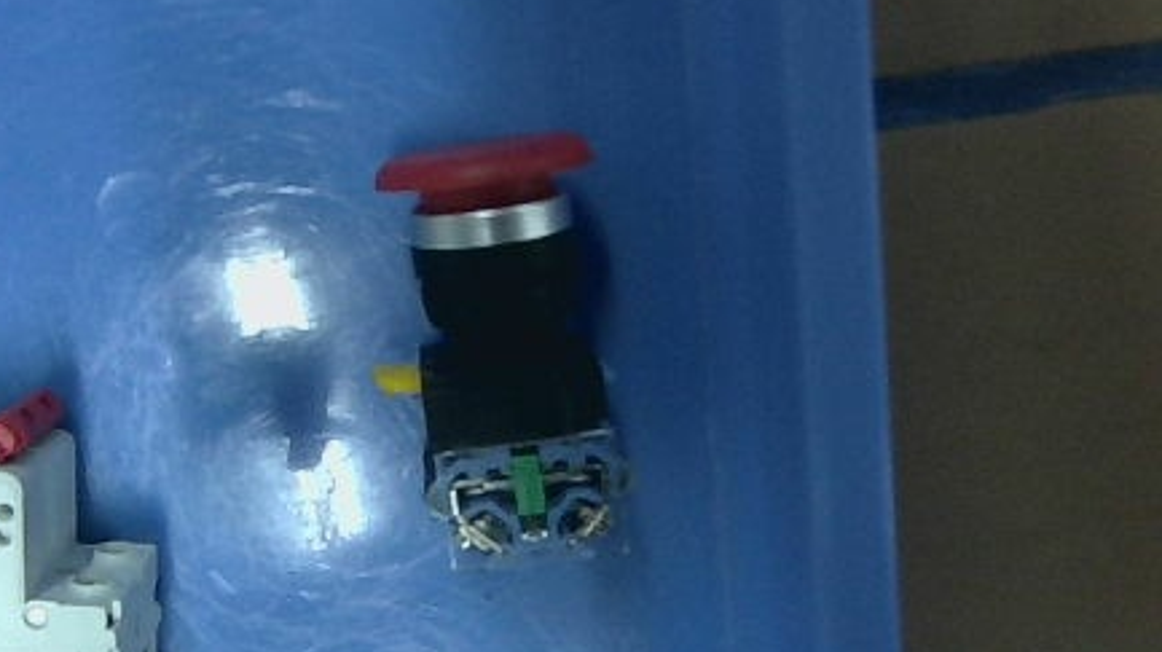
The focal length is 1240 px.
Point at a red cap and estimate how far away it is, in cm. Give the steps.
Location: (497, 173)
Endpoints: (383, 192), (595, 157)
Span in pixels = sqrt((595 - 383)**2 + (192 - 157)**2) = 215 px
Real span ~ 3.6 cm
Distance = focal length * real span / span in pixels = 1240 * 3.6 / 215 = 20.8 cm
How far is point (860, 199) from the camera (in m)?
0.212
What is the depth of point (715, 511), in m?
0.247
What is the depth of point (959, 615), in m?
0.254
